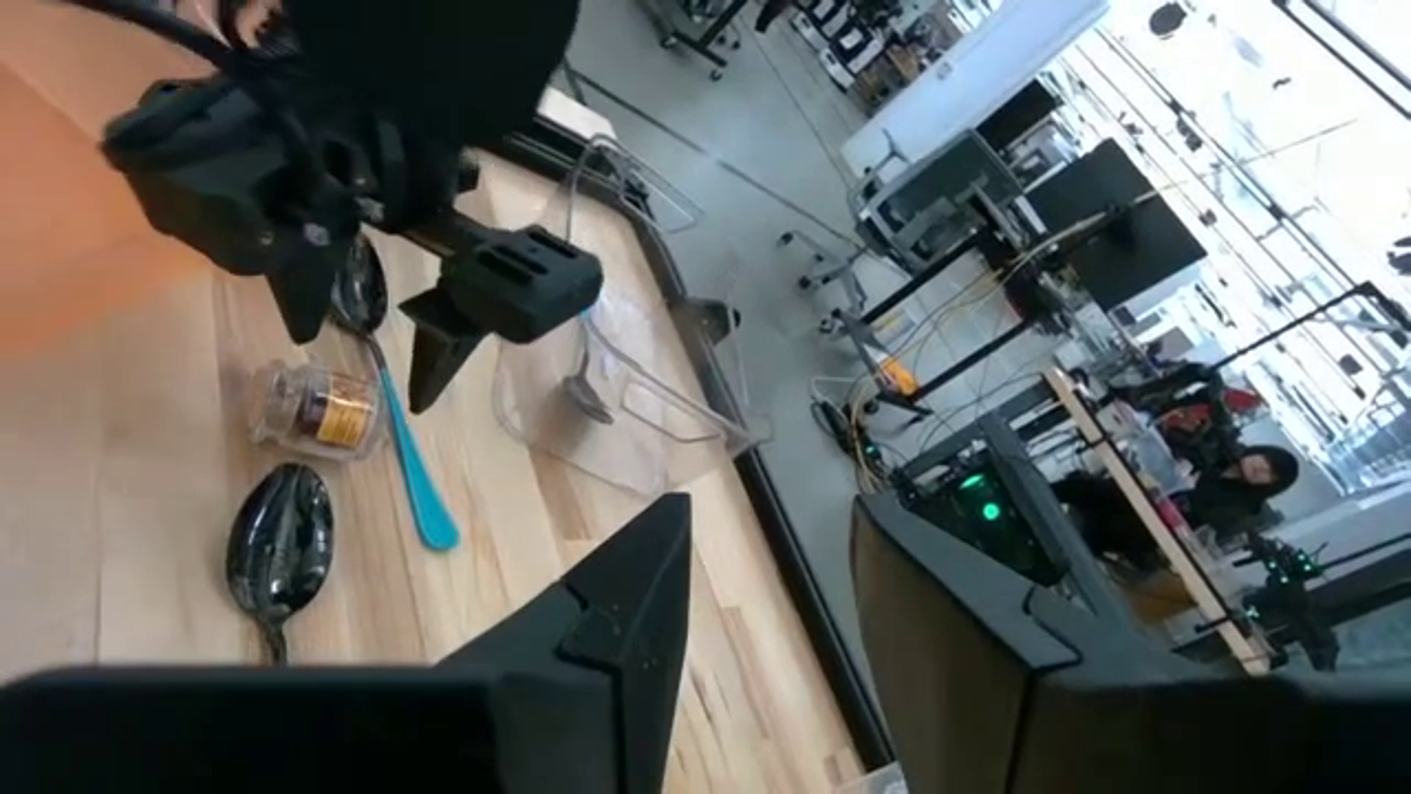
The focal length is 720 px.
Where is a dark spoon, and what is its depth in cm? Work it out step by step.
Position in the image: (281, 532)
Edges: (249, 615), (316, 473)
Size in pixels = sqrt((316 - 249)^2 + (615 - 473)^2) = 157 px
True size: about 6.3 cm
Depth = focal length * true size / size in pixels = 720 * 6.3 / 157 = 28.9 cm
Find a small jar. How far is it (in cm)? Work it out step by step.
Position in the image: (316, 406)
Edges: (250, 396), (381, 426)
Size in pixels = sqrt((381 - 250)^2 + (426 - 396)^2) = 134 px
True size: about 6.4 cm
Depth = focal length * true size / size in pixels = 720 * 6.4 / 134 = 34.4 cm
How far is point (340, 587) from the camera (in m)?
0.329
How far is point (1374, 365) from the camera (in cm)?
302.3
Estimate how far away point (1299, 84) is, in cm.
343.2
